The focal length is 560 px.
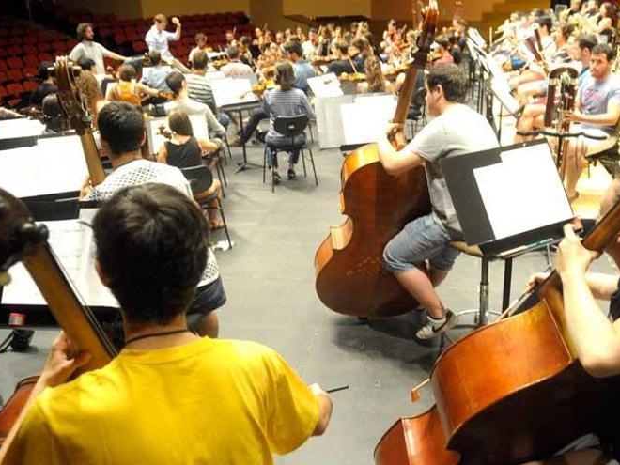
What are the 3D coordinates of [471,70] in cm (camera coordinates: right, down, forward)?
(286, -287, 984)

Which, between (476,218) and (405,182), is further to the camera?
(405,182)

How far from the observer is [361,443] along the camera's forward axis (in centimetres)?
273

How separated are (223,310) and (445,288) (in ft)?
5.20

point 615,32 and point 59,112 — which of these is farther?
point 615,32

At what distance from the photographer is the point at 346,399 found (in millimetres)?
3011

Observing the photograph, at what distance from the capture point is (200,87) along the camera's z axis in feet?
22.5

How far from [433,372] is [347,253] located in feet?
4.24

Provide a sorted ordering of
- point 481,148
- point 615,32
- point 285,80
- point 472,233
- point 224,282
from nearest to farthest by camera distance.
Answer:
point 472,233 → point 481,148 → point 224,282 → point 285,80 → point 615,32

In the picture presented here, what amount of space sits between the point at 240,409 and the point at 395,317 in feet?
8.54

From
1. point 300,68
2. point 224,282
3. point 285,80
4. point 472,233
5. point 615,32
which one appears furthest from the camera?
point 615,32

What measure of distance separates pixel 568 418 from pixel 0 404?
2881 mm

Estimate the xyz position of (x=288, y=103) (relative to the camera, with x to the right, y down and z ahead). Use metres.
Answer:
(-0.23, -1.40, 6.17)

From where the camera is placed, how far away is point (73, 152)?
391 centimetres

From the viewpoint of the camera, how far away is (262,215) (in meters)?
5.61

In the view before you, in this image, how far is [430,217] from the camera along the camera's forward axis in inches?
118

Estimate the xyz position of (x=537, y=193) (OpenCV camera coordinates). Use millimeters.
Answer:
(1033, -175, 2495)

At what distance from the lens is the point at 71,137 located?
3.89 m

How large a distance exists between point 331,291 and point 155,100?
5526 mm

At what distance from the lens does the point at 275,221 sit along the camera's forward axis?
17.9 feet

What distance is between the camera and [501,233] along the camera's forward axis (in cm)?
240

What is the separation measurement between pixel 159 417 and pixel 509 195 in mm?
1851
